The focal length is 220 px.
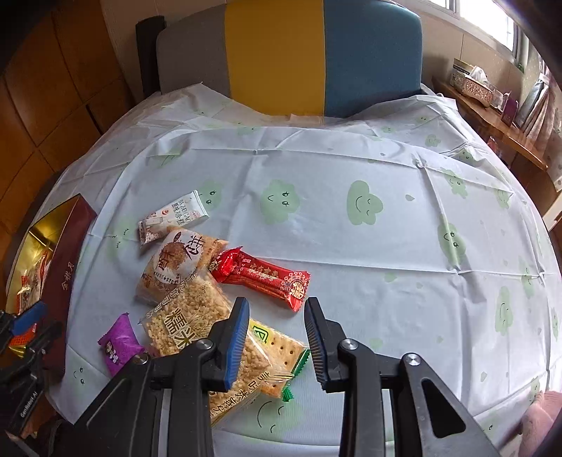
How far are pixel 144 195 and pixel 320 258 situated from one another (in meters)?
0.262

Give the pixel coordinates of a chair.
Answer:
(291, 52)

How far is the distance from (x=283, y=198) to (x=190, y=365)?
8.39 inches

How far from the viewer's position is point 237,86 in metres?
0.677

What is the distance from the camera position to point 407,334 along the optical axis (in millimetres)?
156

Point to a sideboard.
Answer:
(491,116)

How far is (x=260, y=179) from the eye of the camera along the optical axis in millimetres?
266

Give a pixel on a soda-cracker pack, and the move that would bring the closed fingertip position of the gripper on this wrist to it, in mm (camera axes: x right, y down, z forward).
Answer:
[277,348], offset (0, 40, 19)

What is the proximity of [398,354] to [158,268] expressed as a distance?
0.236 m

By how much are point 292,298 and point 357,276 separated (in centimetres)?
6.6

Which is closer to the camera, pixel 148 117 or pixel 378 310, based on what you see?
pixel 378 310

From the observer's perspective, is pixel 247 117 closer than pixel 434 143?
No

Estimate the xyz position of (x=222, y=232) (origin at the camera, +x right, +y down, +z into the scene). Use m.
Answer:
(-0.058, -0.014, 0.229)

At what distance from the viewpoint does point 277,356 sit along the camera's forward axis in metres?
0.145

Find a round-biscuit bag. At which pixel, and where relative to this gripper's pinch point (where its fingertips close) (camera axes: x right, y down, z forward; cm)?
[177, 262], offset (-9.4, -2.1, 6.0)

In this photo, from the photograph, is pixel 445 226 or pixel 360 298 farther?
pixel 445 226

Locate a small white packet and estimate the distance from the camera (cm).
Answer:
(174, 216), 22.8 cm

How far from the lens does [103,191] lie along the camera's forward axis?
0.999ft

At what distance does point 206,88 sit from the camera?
0.633 m

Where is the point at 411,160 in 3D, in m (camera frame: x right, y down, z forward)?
(0.210, -0.133, 0.268)

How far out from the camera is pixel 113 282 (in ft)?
0.665

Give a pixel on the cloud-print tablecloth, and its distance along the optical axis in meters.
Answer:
[386, 246], 0.204 meters

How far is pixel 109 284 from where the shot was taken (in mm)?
201
